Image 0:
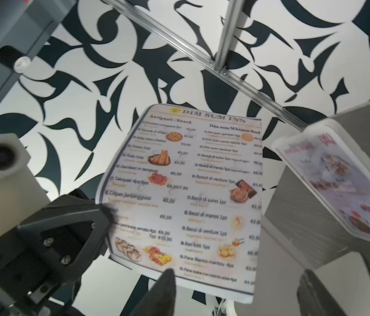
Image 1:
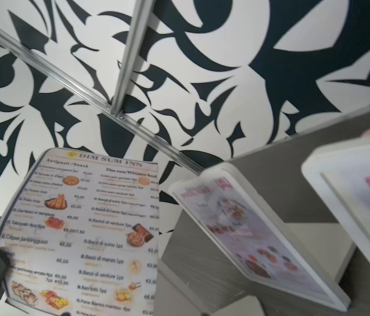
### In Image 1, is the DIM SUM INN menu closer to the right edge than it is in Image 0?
No.

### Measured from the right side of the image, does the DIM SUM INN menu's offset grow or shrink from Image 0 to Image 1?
Grow.

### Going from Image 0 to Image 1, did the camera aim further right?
Yes.

